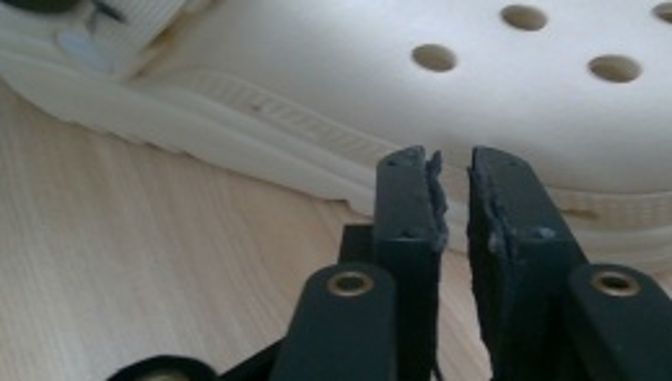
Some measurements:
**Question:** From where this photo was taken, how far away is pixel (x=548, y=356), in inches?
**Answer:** 3.0 inches.

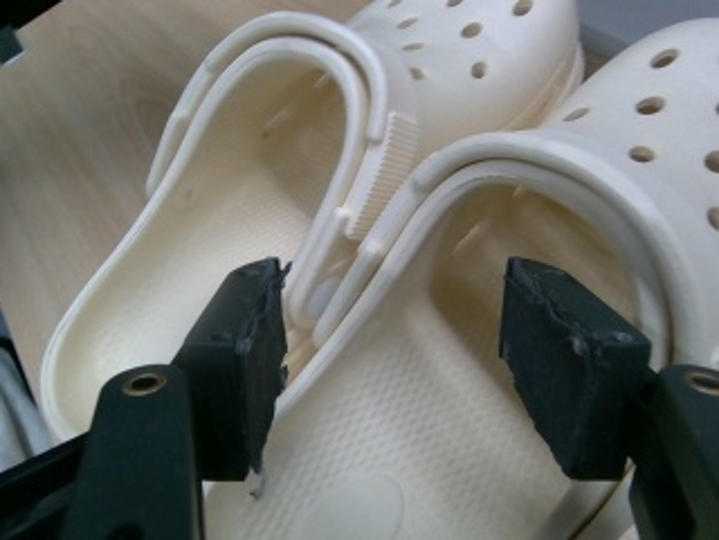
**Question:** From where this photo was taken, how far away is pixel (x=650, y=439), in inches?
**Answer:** 2.6 inches.

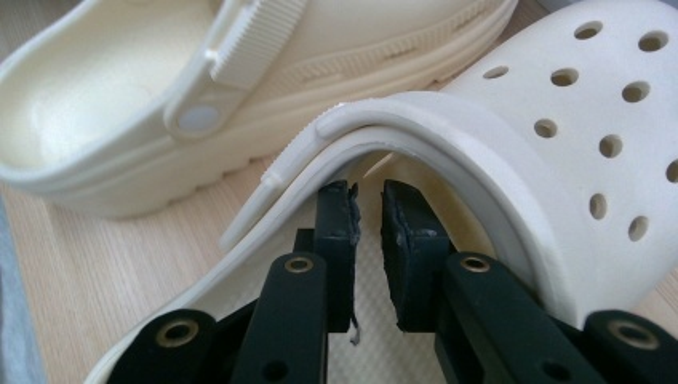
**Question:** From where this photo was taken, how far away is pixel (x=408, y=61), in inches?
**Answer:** 6.7 inches.

